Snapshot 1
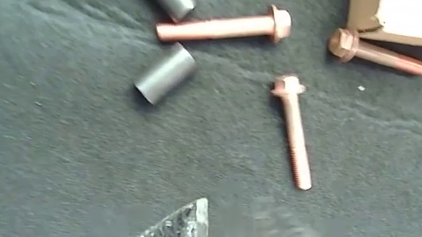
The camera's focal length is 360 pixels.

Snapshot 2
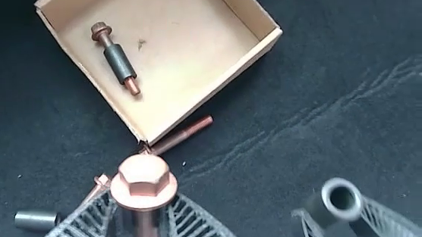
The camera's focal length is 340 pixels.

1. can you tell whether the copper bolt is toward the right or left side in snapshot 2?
left
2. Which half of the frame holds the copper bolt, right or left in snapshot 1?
right
